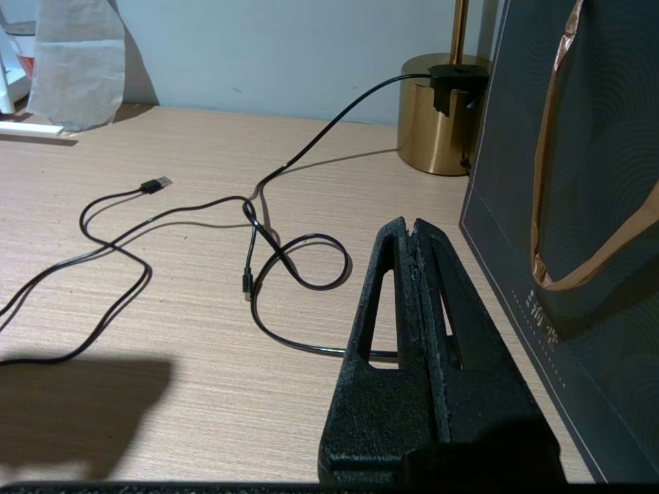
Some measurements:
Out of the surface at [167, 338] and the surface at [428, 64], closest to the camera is the surface at [167, 338].
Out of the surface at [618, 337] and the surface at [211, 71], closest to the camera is the surface at [618, 337].
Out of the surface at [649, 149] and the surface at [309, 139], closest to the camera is the surface at [649, 149].
